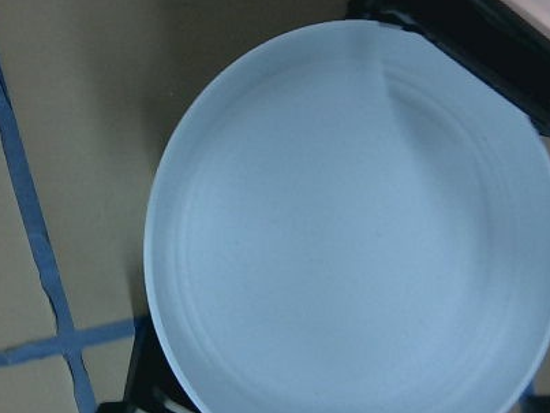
Could you work out the distance between the spot at pixel [157, 133] and the spot at pixel [309, 260], in centimetres? Reply in plain English.
Answer: The distance is about 9.7 centimetres.
Guess how far the spot at pixel [75, 116] is from the lens. I need it in centimetres. Reply in plain English.
Answer: Maybe 30.6 centimetres.
Quick one: depth of the spot at pixel [532, 178], in centimetres? Reply in plain English.
Answer: Roughly 30.5 centimetres from the viewpoint.
How far does the spot at pixel [309, 260] lie from the point of view of this shot, in centimetres? Reply in plain English.
Answer: Its depth is about 30.3 centimetres.
What's the range from the camera to the spot at pixel [71, 162], in centimetres? Reply in plain English.
Answer: Depth: 31.1 centimetres.
How far off is the spot at pixel [547, 157] from the spot at pixel [75, 116], in centimetres? Reply in plain English.
Answer: They're about 22.4 centimetres apart.
